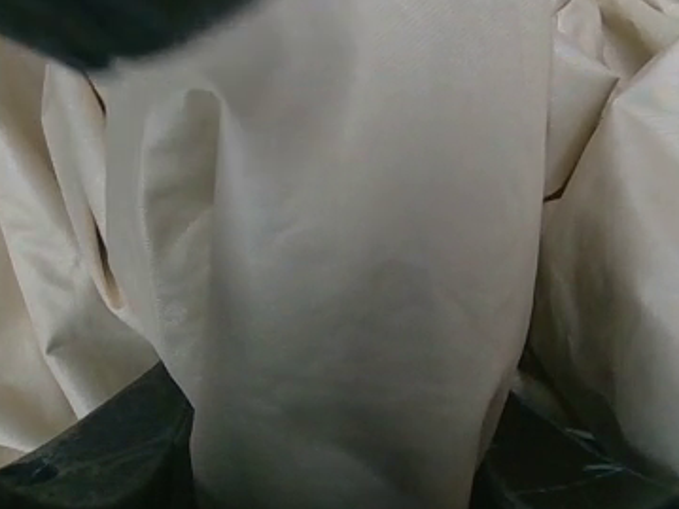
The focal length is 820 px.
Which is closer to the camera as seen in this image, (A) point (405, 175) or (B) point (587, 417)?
(A) point (405, 175)

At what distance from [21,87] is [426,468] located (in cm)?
8.8

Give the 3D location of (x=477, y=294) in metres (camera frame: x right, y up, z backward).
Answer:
(0.013, -0.004, -0.077)

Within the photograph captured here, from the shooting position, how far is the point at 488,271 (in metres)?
0.077

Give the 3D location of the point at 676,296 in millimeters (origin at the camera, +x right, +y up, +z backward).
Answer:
(44, -5, -109)

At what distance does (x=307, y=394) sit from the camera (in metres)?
0.078

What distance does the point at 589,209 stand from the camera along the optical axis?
117 mm

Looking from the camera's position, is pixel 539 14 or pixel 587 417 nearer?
pixel 539 14

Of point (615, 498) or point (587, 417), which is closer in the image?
point (615, 498)

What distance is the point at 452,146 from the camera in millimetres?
75

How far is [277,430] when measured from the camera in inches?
3.12

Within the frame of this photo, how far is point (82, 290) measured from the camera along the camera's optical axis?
126 mm

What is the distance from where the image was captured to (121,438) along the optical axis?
0.088 metres

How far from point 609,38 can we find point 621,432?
0.061 meters

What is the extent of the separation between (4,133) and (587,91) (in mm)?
88

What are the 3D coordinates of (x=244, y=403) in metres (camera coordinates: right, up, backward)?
(-0.009, -0.014, -0.079)

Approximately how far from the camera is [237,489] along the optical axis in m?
0.082

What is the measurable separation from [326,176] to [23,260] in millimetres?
72

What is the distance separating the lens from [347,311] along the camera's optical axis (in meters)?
0.076

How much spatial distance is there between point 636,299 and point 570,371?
0.016 meters
